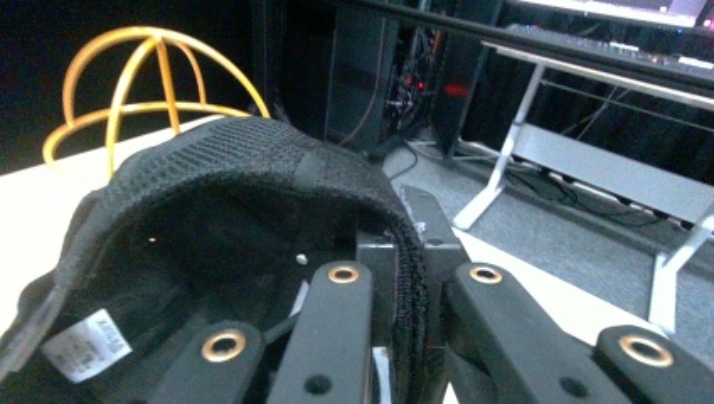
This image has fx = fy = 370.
| distance from camera to the surface at <708, 132> | 144 centimetres |
| camera-to-surface at <635, 41> distance | 132 centimetres |
| the surface at <526, 180> farther than the surface at <411, 293> by | 190 centimetres |
